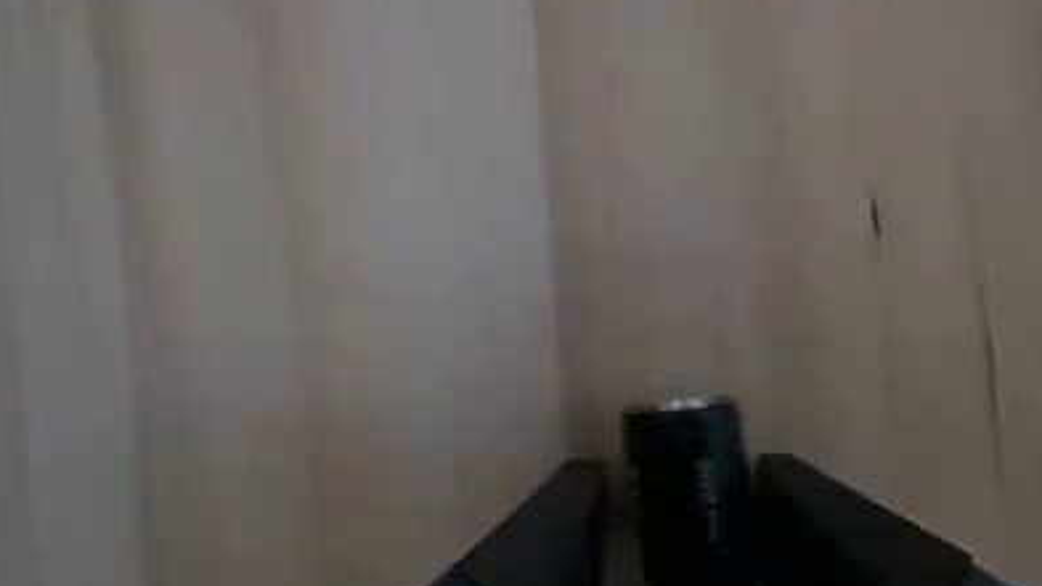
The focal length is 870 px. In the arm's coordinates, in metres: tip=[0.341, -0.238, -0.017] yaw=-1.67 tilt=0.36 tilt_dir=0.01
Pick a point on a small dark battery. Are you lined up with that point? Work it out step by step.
Small dark battery: at (690, 521)
Going straight down, the gripper lands at: (671, 487)
Gap right in the image: about 0.001 m
Gap up in the image: about 0.000 m
Image right, in the arm's axes = (cos(yaw), sin(yaw)) = (cos(-1.67), sin(-1.67)) = (-0.099, -0.995)
Image up, in the arm's axes = (-sin(yaw), cos(yaw)) = (0.995, -0.099)
Move = gap right * image right + gap up * image up = 0.001 * (-0.099, -0.995) + 0.000 * (0.995, -0.099) = (0.000, -0.001) m
Target = tip + move = (0.341, -0.238) + (0.000, -0.001) = (0.341, -0.239) m
Distance to move = sqrt(0.000^2 + (-0.001)^2) = 0.001 m
Lined up (within 0.02 m)? 0.001 < 0.02, so yes
